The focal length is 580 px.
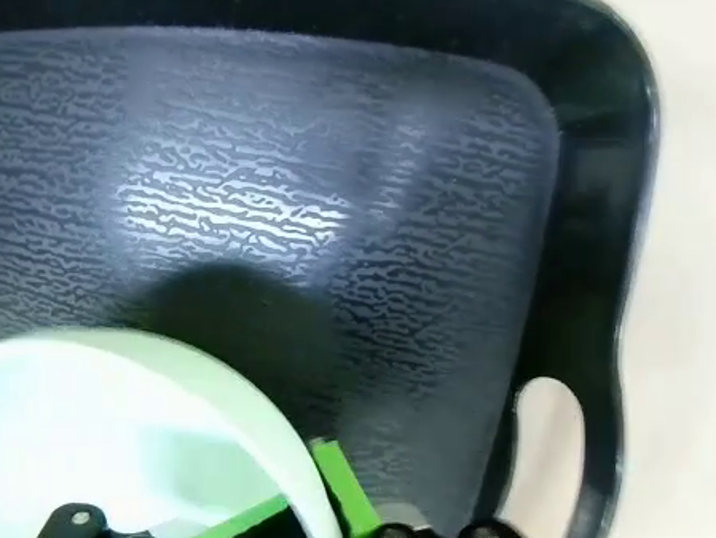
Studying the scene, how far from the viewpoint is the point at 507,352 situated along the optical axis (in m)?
0.169

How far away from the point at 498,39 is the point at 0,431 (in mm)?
175

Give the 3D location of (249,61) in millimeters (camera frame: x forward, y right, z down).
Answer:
(151, -29, -58)

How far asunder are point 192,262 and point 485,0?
108 mm

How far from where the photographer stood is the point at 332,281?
166 mm

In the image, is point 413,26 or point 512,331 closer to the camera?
point 413,26

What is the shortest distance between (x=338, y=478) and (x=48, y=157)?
0.417 feet

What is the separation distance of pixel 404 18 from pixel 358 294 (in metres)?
0.077

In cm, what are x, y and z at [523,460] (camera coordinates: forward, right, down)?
(17.6, 5.5, 6.1)

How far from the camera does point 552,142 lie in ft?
0.509

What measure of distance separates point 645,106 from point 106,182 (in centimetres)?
15.0

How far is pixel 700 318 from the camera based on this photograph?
0.546 ft

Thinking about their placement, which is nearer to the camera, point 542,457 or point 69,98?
point 69,98

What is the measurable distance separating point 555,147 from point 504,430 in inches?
3.41

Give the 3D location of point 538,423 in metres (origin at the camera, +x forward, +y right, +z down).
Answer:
(0.174, 0.058, 0.048)

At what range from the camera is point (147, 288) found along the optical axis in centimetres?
16.7

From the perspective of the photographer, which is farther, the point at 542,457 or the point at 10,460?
the point at 542,457

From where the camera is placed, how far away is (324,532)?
0.110 m

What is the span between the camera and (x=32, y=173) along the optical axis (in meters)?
0.159

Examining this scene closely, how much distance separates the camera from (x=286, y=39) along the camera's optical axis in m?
0.150

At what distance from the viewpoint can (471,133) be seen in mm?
155
